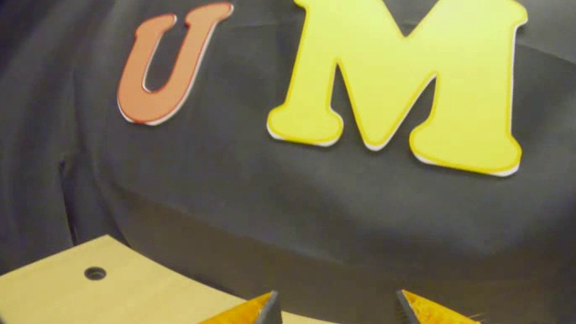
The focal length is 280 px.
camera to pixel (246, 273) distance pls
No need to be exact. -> 0.41 metres
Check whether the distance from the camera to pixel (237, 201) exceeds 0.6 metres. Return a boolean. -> False
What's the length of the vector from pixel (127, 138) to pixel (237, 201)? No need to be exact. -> 0.35 metres
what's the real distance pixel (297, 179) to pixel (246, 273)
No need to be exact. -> 0.21 metres
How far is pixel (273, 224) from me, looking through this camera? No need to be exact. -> 0.38 metres
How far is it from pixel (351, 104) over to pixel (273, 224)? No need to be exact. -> 0.22 metres
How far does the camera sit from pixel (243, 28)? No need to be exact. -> 0.41 metres
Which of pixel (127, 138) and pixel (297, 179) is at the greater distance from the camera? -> Pixel (127, 138)
